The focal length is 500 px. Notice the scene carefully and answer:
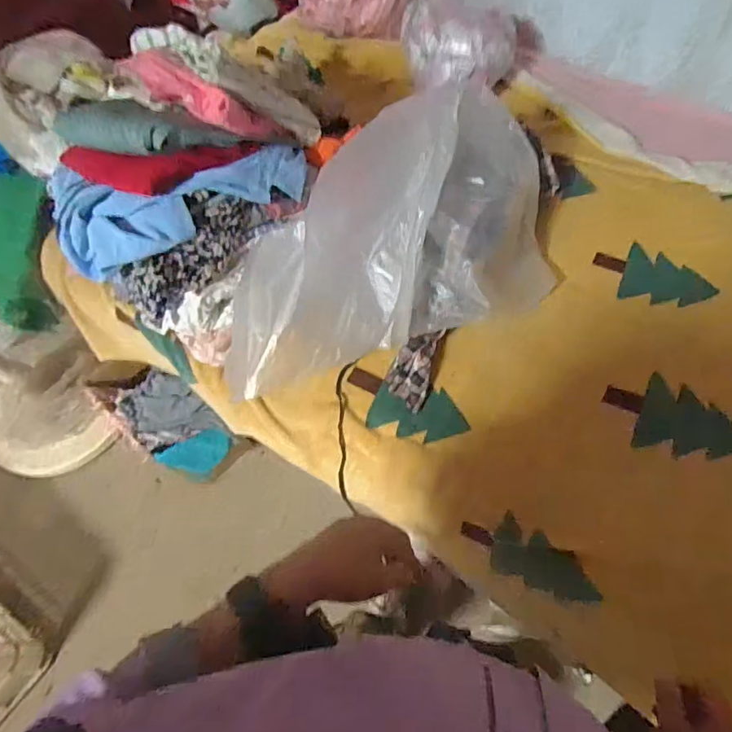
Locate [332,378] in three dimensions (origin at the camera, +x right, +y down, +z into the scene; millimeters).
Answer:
(-48, 20, 827)

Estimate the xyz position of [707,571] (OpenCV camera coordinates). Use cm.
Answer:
(47.7, 28.7, 64.0)

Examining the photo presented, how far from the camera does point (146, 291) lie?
76.1 centimetres

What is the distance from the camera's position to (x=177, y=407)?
1.274 metres

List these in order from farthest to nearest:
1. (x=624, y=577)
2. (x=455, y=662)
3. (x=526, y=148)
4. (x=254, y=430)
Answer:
(x=254, y=430), (x=526, y=148), (x=624, y=577), (x=455, y=662)

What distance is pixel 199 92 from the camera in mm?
725

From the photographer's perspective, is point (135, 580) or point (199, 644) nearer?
point (199, 644)

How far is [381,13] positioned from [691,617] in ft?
4.352

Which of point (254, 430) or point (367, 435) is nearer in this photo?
point (367, 435)

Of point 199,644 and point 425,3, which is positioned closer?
point 199,644

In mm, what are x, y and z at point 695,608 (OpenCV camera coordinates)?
(459, 337, 639)

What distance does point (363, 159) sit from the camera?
69.7 cm

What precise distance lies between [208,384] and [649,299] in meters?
0.768

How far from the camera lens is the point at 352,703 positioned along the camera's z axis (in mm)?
238

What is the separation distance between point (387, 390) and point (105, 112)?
1.762ft

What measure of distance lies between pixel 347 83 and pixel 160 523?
4.074 ft

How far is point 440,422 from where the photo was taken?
0.790 m

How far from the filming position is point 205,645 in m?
0.397

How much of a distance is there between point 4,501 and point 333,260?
1.343 metres

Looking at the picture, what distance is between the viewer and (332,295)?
698mm

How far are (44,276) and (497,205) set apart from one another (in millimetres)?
875

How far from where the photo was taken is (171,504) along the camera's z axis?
1471mm

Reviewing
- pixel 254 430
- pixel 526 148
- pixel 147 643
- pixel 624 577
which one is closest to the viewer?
pixel 147 643
